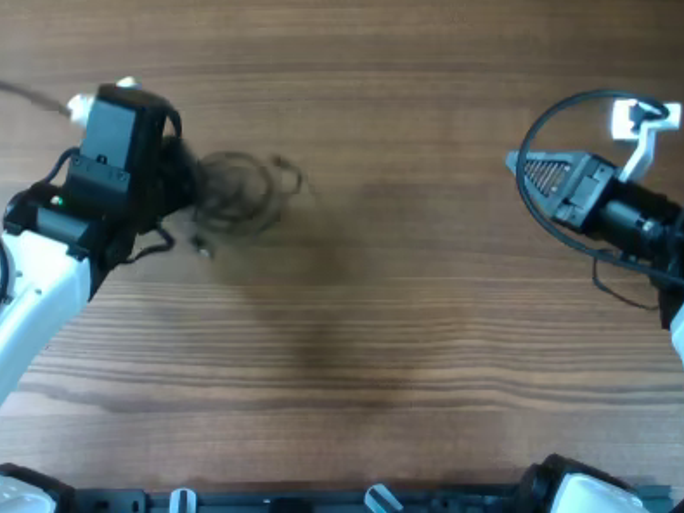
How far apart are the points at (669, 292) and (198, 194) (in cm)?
39.2
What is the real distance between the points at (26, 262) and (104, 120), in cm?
12.8
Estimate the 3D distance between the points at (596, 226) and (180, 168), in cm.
37.1
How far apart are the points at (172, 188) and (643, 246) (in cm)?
40.9
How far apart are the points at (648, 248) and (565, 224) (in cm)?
6.9
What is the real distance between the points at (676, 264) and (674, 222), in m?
0.080
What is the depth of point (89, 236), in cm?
54.7
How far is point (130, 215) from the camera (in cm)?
60.6
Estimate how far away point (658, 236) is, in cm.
65.9
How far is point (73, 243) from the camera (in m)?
0.541
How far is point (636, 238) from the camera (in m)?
0.672
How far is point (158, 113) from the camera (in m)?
0.612
